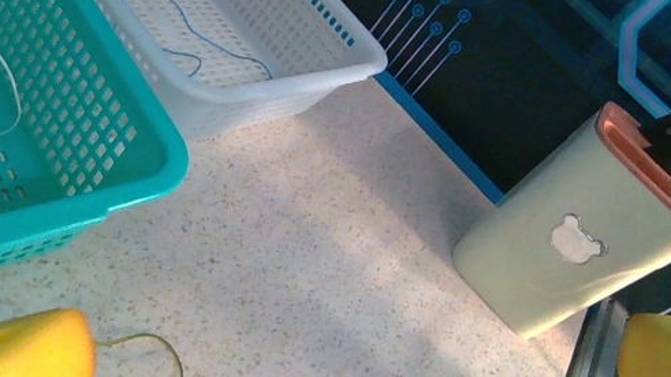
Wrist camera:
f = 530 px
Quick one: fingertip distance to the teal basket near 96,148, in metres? Approx. 0.285 m.
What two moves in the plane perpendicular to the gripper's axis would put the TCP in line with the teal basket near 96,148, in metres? 0.161 m left; 0.077 m down.
